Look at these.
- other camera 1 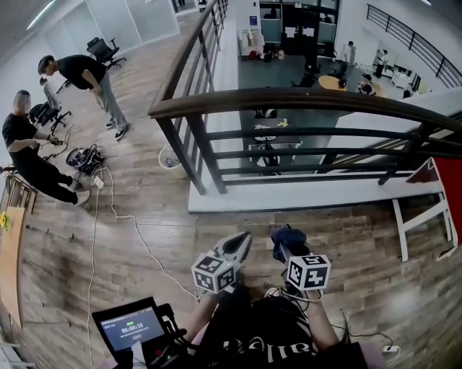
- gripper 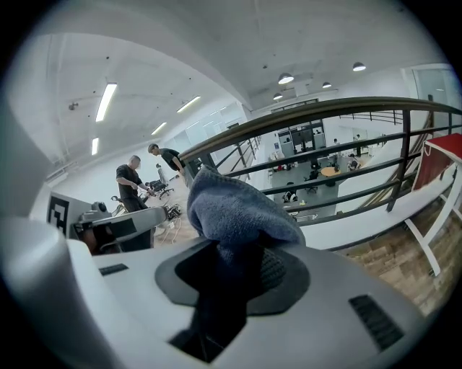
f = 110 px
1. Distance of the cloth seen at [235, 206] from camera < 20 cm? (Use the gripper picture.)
Yes.
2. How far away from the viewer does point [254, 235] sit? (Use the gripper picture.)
8.1 cm.
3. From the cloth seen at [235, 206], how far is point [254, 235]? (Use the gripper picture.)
3.0 cm.
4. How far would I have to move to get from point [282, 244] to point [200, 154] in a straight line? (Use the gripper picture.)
66.6 cm.
